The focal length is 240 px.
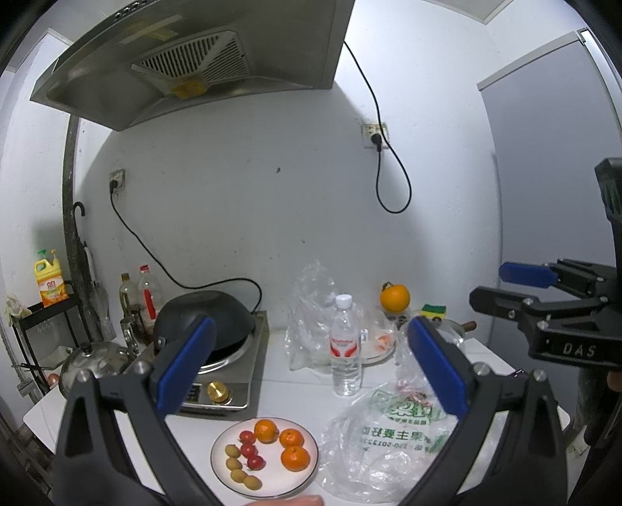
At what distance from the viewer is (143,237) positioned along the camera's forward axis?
0.741 metres

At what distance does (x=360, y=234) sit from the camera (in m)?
0.768

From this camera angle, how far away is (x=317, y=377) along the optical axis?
52.5 centimetres

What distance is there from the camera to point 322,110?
2.313 feet

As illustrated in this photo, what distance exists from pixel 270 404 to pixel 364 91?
979 mm

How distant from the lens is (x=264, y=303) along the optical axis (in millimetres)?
792

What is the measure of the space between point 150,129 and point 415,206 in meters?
1.037

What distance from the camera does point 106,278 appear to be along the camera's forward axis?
749mm

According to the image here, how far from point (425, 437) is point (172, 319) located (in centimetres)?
60.8

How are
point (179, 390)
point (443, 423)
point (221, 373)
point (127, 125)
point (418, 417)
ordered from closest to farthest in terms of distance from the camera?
point (179, 390)
point (443, 423)
point (418, 417)
point (221, 373)
point (127, 125)

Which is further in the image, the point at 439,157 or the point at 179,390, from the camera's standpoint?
the point at 439,157

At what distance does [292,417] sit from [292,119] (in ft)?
2.737

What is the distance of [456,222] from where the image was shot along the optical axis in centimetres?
77.3

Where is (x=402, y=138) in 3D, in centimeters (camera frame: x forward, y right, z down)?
(72.5, 32.7, -39.5)

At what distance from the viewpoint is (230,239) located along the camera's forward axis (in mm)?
757

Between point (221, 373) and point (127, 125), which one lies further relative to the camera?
point (127, 125)

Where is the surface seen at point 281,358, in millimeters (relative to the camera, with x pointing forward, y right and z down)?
(621, -79, 301)
